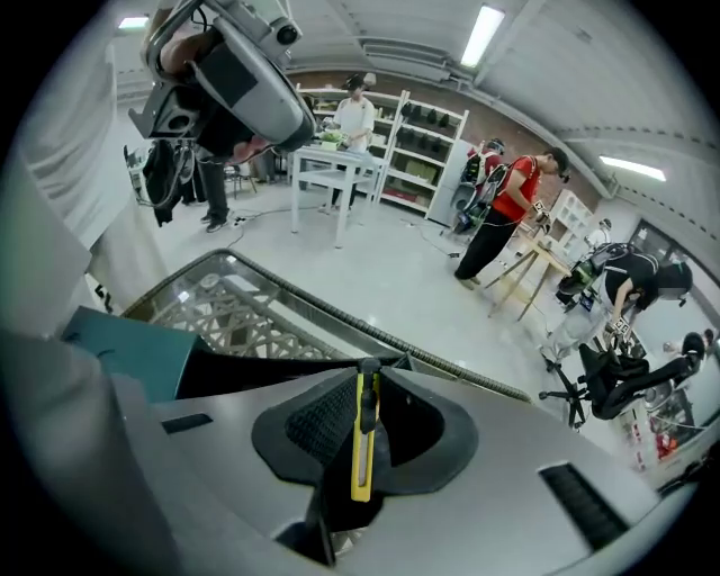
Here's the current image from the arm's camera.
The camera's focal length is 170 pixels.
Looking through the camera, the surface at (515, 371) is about 0.96 metres away.
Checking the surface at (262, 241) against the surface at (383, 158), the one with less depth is the surface at (262, 241).
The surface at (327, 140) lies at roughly 1.11 metres from the camera.
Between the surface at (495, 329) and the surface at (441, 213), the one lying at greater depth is the surface at (441, 213).
